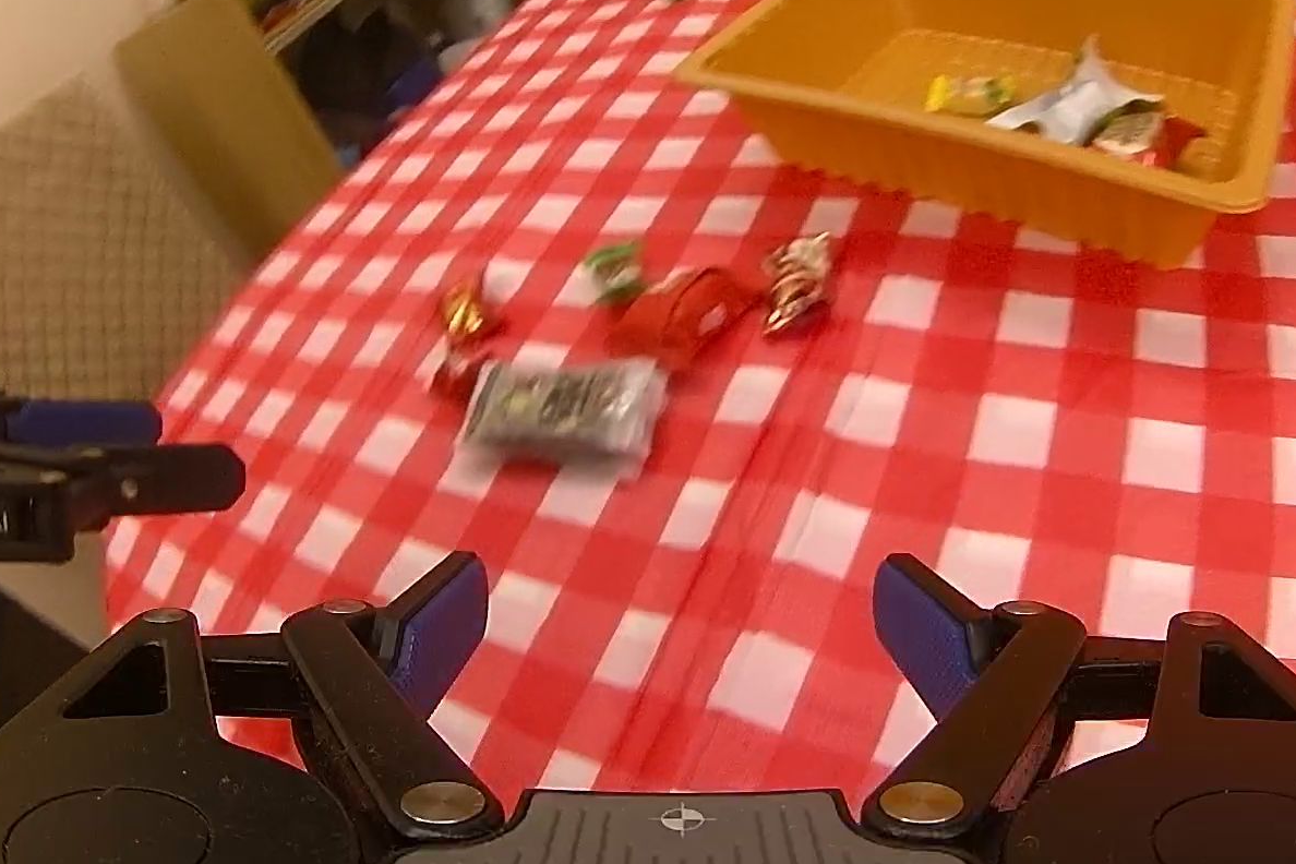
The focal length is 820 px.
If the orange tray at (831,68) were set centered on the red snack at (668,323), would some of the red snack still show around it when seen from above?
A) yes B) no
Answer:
B)
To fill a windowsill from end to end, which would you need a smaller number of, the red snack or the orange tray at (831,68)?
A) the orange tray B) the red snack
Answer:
A)
